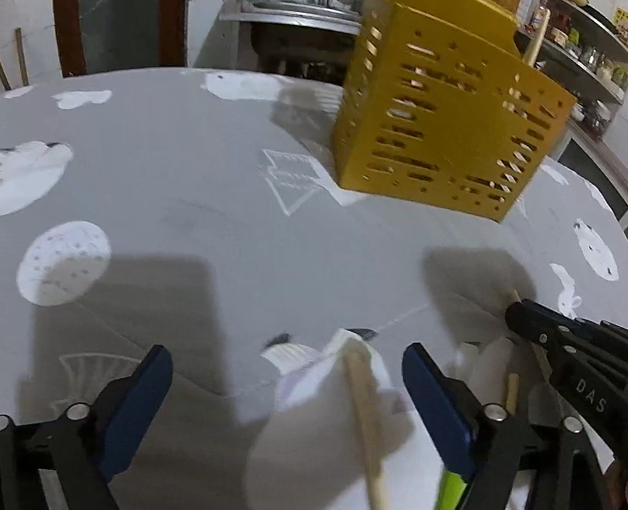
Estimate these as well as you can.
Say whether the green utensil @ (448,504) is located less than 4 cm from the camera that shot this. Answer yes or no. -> No
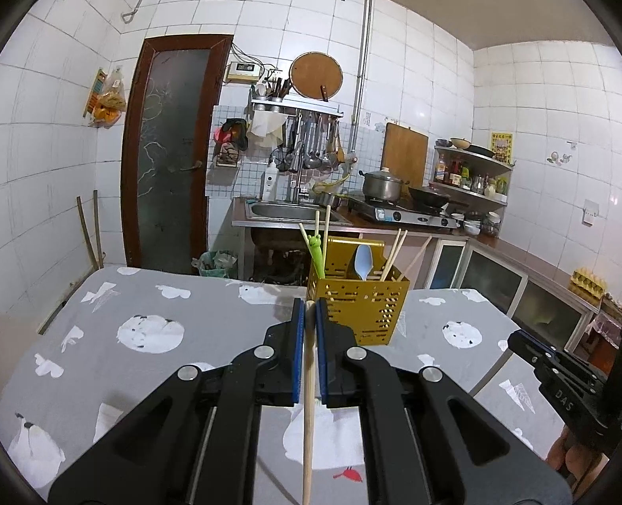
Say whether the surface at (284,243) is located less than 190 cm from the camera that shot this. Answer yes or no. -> Yes
